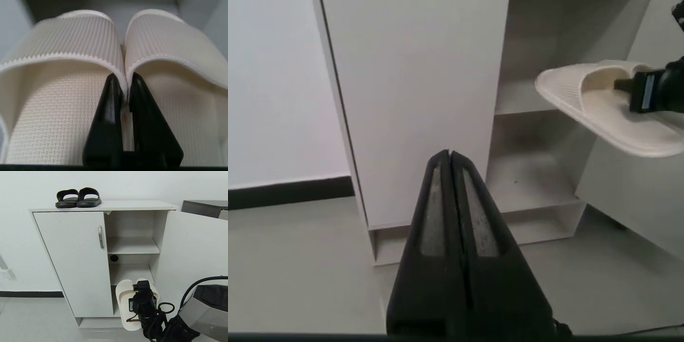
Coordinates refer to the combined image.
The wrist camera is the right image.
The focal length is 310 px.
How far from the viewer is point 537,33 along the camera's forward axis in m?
0.798

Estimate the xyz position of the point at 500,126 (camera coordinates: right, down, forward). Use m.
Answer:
(0.129, -0.133, 0.956)

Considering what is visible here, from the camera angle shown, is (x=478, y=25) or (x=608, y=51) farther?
(x=608, y=51)

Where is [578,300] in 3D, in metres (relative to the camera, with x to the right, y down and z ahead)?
(0.280, 0.299, 0.735)

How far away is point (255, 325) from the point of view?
630 mm

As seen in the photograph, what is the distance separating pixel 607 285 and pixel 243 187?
100.3cm

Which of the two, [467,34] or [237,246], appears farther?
[237,246]

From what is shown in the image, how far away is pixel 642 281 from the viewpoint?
30.90 inches

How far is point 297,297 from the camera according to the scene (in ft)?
2.249

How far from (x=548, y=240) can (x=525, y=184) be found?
171 mm

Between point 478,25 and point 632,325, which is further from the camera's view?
point 632,325

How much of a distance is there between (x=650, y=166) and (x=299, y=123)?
80.5cm

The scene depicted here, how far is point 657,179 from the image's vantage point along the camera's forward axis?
62.7 centimetres

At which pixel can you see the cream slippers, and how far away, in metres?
[611, 100], 0.437 metres

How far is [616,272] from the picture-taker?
80.0cm

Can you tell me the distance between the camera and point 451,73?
50.5 cm

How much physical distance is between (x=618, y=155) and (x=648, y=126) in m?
0.289

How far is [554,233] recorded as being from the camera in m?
0.866
